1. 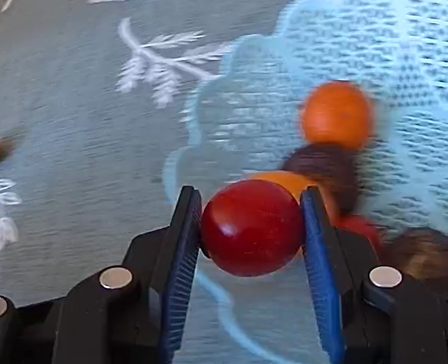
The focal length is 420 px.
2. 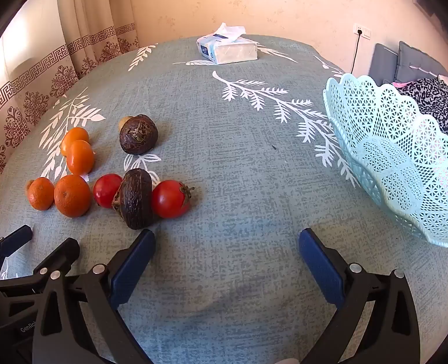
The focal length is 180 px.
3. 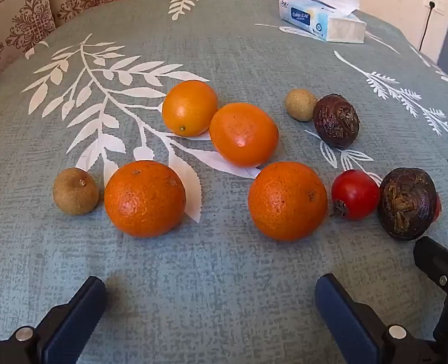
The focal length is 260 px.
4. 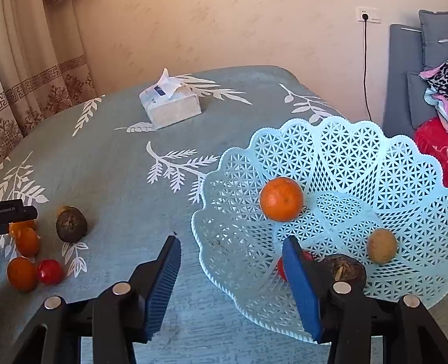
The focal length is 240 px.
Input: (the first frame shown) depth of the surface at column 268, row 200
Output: 11.4 centimeters
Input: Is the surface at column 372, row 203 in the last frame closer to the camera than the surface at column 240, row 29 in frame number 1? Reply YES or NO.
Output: YES
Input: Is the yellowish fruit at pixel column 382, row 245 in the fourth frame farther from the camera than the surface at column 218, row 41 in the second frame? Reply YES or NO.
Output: NO
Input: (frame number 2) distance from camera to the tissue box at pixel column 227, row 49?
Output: 26.9 centimeters
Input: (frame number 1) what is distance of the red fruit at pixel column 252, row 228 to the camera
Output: 11.1 centimeters
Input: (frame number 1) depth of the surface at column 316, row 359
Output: 12.6 centimeters
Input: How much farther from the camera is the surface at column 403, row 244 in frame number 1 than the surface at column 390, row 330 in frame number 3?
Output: 9.4 centimeters
